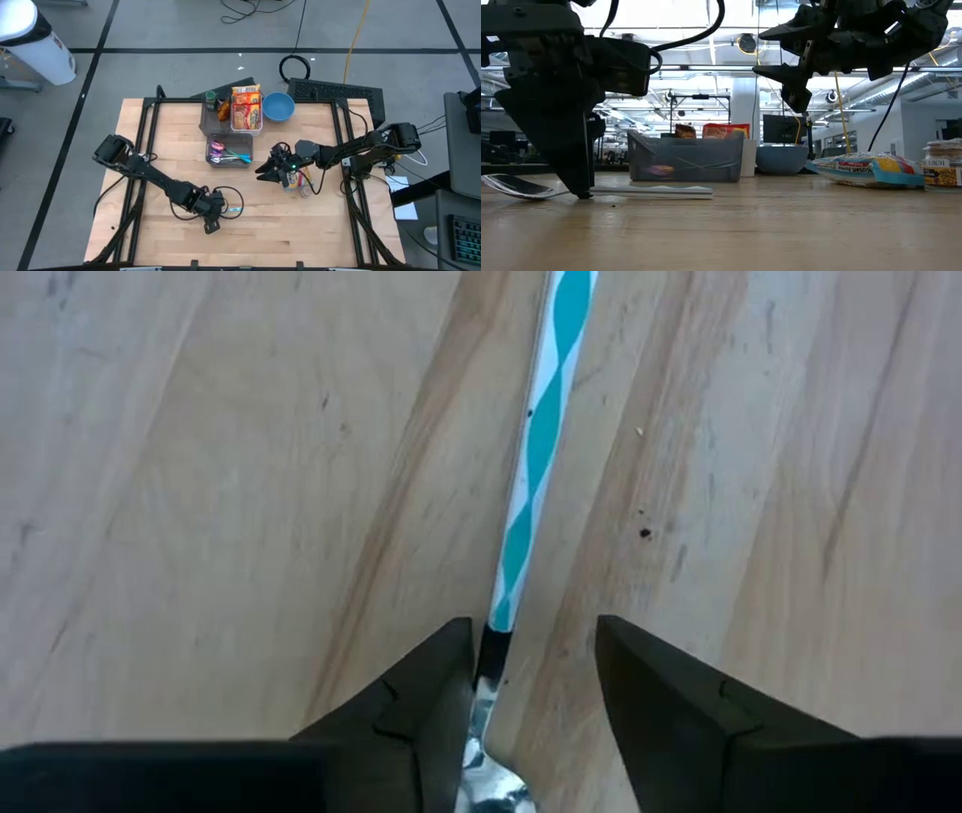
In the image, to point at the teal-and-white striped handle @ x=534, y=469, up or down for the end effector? up
